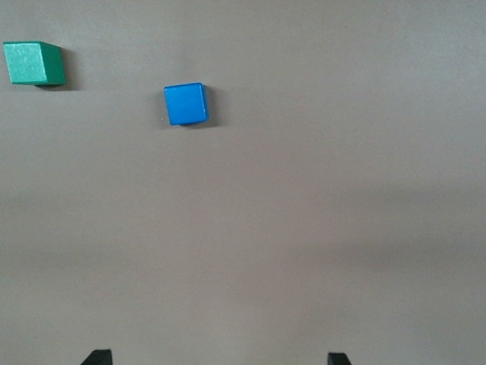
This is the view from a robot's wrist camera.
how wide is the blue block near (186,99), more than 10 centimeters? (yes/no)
No

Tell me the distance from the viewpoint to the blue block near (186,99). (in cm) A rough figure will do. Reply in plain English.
The camera is 45 centimeters from the blue block near (186,99).

